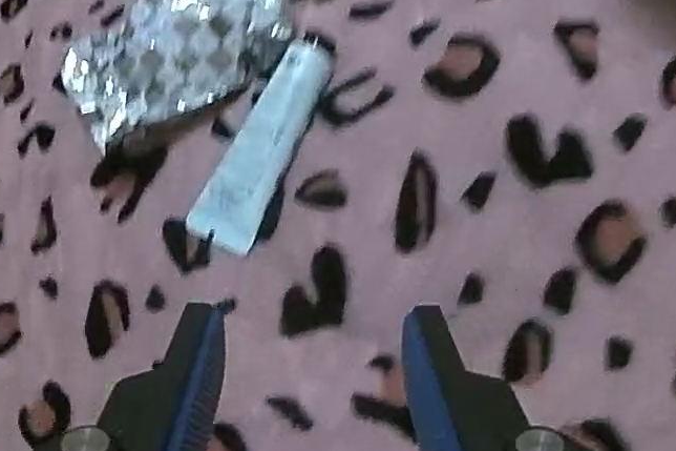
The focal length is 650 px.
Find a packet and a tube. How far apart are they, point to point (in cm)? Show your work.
Packet: pixel (182, 44), depth ≈ 32.2 cm
Tube: pixel (266, 144), depth ≈ 30.2 cm
Gap in the image plane ≈ 6.8 cm
Depth gap = 32.2 - 30.2 = 2.0 cm
Distance = √(gap in the image plane² + depth gap²) = √(6.8² + 2.0²) = 7.1 cm
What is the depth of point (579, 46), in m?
0.27
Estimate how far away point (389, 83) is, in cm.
30.1
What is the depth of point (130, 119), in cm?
32.3
